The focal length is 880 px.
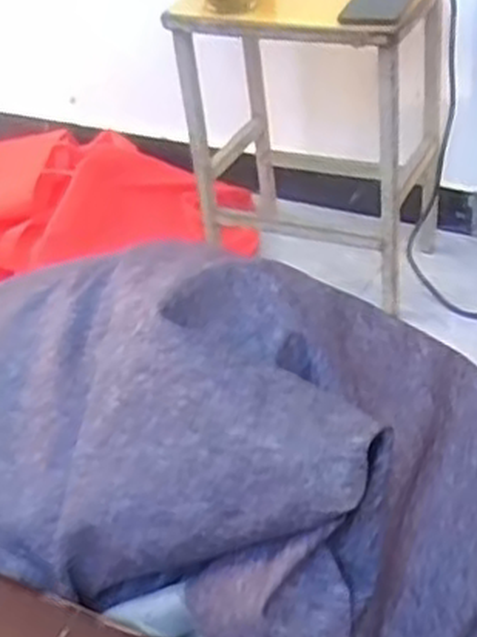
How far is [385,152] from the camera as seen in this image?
1198mm

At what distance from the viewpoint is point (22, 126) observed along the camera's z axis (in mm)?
1791

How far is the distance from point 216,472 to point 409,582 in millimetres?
145

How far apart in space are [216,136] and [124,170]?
0.170m

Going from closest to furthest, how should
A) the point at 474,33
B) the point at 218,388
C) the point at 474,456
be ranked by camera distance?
the point at 218,388
the point at 474,456
the point at 474,33

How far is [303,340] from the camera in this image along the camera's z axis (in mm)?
451

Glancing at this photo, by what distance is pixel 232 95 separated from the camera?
1.409m

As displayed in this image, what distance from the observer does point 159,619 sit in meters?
0.441

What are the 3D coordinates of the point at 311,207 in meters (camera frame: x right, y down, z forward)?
(0.132, -0.200, 1.610)

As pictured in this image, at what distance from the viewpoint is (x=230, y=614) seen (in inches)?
15.93

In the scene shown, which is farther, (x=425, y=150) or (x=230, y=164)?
(x=230, y=164)

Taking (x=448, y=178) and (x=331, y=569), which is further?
(x=448, y=178)

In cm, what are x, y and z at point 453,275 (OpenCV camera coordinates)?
(34.7, -6.9, 141.3)

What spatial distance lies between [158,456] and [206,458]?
0.027 m

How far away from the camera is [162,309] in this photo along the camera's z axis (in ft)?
1.411

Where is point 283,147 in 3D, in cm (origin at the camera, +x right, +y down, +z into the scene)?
(7.3, -27.5, 144.1)

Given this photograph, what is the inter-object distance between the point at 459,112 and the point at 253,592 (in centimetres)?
105.6

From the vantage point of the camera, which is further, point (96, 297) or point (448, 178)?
point (448, 178)

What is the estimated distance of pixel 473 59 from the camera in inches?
48.59

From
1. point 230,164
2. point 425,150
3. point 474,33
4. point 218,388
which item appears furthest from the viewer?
point 230,164

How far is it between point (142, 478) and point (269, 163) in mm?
1119

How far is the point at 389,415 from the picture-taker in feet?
1.561

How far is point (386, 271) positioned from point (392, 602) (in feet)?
2.819
